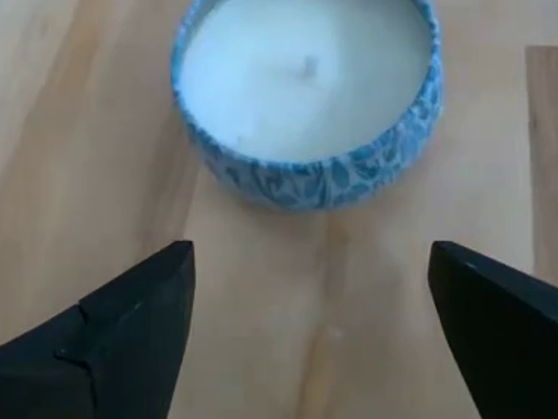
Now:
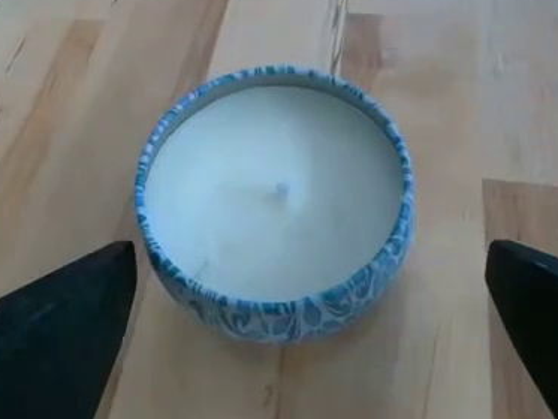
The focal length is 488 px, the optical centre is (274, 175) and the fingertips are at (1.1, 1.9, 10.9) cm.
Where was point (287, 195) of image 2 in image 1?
[316, 68]
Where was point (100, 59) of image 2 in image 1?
out of view
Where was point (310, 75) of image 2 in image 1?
out of view
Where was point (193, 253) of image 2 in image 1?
[230, 130]
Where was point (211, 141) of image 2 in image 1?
[243, 22]
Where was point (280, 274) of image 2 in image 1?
[311, 141]
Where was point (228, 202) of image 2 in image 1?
[260, 79]
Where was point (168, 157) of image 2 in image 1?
[202, 40]
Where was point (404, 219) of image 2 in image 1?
[431, 81]
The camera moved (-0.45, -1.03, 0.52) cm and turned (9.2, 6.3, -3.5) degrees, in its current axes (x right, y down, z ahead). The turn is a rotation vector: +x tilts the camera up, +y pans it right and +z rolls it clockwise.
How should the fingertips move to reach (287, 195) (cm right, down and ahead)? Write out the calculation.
Same point in image 1: (316, 68)
Lens distortion: small
Corrected for the turn = (316, 68) rotated by (-9.2, -6.3, 3.5) degrees = (266, 149)
Shift in y = 149 − 195 = -46 px
Pixels from centre = 149 − 175 = -26 px
Depth = (focal length × move down − pixels from centre × move ahead) / shift = (488 × (-1.03) − (-26) × 0.52) / (-46) = (-502.64 − (-13.52)) / (-46) = -489.12 / (-46) = 10.6 cm
Right of the camera = (x − centre x) × depth / focal length = (287 − 274) × 10.6 / 488 = 0.3 cm
Down from the camera = (y − centre y) × depth / focal length = (195 − 175) × 10.6 / 488 = 0.4 cm
Offset = (right, down, depth) − fingertips = (0.3, 0.4, 10.6) − (1.1, 1.9, 10.9) = (-0.8, -1.5, -0.3) cm
Is that point where the fingertips would close? maybe
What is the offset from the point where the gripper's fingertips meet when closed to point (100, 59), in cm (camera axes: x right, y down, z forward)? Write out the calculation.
Same point in image 1: out of view, so can't triangulate
Depth ≈ 17.3 cm
Right of the camera = (x − centre x) × depth / focal length = (100 − 274) × 17.3 / 488 = -6.2 cm
Down from the camera = (y − centre y) × depth / focal length = (59 − 175) × 17.3 / 488 = -4.1 cm
Offset = (right, down, depth) − fingertips = (-6.2, -4.1, 17.3) − (1.1, 1.9, 10.9) = (-7.3, -6.0, 6.4) cm
Is that point where the fingertips would close? no
